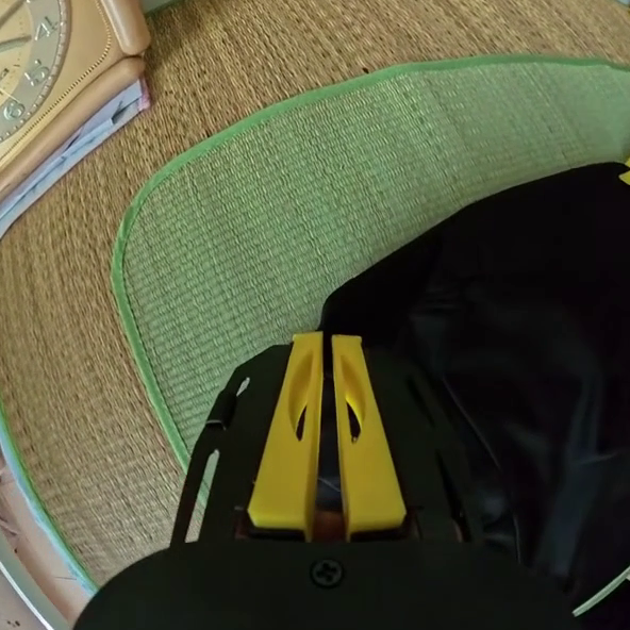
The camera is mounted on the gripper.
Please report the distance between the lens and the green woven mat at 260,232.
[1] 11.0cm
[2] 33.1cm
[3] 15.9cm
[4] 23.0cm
4
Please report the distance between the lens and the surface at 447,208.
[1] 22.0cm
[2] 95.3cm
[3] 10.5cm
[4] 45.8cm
1
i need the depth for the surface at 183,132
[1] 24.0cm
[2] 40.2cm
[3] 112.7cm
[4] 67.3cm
1
